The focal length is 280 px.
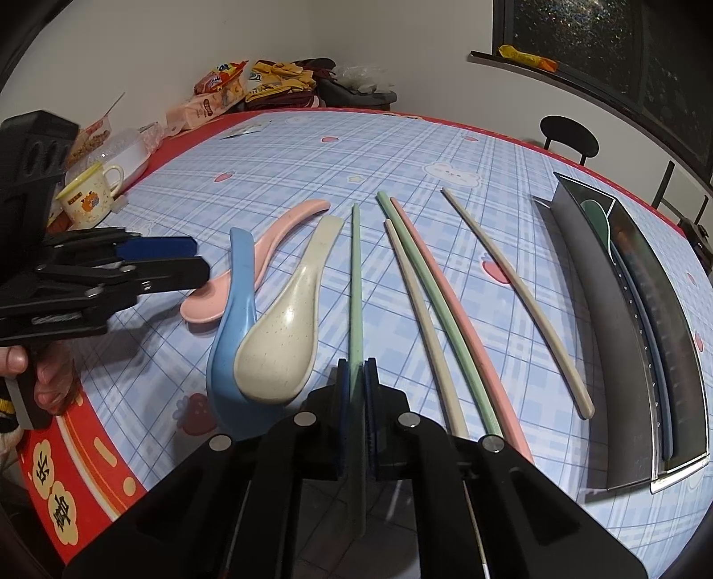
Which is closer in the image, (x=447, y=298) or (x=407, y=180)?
(x=447, y=298)

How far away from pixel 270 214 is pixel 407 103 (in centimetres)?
115.2

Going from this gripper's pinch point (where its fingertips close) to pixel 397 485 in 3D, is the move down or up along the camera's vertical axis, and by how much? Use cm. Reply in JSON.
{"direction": "down", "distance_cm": 4.4}

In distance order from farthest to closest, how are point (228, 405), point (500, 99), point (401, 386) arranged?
point (500, 99), point (401, 386), point (228, 405)

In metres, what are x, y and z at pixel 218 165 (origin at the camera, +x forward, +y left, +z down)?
(0.327, 0.196, -0.187)

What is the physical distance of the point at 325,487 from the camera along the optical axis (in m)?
0.096

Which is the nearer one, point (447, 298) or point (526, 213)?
point (447, 298)

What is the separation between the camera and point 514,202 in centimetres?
23.3

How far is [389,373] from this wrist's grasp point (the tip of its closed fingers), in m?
0.016

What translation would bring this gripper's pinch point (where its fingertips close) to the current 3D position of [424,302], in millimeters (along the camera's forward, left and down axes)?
(28, -40, -33)

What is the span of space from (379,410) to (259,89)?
39.19 inches

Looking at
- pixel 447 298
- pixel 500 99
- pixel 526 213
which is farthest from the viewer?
pixel 500 99

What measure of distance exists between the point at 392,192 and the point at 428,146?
0.152 metres

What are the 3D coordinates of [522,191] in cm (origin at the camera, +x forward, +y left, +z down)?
(25.0, -18.9, -11.7)

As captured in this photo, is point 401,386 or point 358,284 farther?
point 358,284

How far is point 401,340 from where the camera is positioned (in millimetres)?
143

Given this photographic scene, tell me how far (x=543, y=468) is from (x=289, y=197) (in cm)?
28.1

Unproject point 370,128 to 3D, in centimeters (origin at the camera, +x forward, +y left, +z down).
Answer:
(38.3, -2.7, -27.0)

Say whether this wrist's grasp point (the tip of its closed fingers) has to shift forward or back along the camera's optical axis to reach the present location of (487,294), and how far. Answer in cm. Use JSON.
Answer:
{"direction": "forward", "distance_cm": 3.0}

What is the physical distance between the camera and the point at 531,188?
25.7cm

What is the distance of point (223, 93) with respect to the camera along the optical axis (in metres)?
0.591

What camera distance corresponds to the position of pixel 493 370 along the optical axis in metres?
0.122

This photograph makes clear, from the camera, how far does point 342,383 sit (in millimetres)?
98

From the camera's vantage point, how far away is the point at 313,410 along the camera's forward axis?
8.3 centimetres

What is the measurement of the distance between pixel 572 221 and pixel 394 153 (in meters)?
0.221

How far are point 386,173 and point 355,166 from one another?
0.039m

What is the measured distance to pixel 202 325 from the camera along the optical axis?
0.153 m
